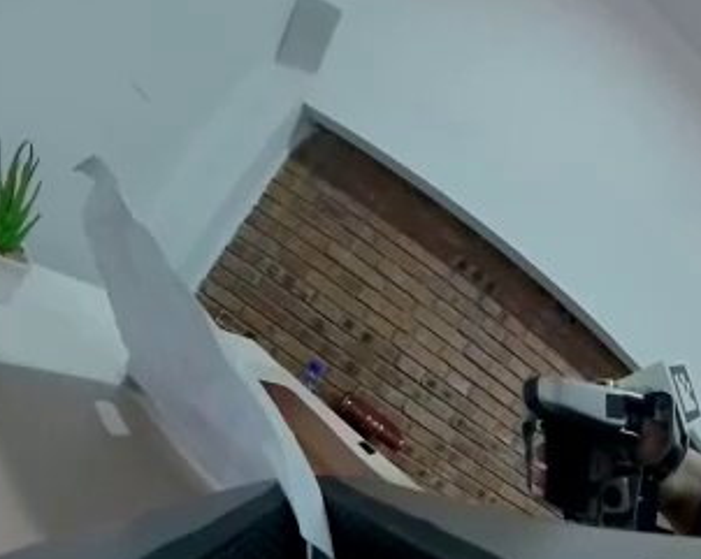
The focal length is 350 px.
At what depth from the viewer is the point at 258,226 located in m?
1.150

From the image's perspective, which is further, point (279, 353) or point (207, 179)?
point (279, 353)

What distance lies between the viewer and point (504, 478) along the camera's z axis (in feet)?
3.921

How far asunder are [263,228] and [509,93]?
96.5 cm

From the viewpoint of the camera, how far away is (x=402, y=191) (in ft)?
3.959

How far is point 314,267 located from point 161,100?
0.680 meters

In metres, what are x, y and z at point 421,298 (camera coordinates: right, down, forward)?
(0.242, 0.062, 1.193)

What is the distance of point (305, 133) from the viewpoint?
1.167m

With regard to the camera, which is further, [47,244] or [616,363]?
[616,363]

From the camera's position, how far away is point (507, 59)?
1.123 m

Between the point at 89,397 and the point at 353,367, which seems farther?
the point at 353,367

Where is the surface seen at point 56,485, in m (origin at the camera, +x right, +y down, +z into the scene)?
(-0.151, 0.107, 0.126)

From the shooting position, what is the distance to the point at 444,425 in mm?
1178

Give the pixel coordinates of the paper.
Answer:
(182, 367)

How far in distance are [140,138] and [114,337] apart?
555 millimetres

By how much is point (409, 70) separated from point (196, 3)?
72.9 cm

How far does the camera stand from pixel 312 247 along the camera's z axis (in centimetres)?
116.4

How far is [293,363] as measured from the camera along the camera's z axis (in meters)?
1.135
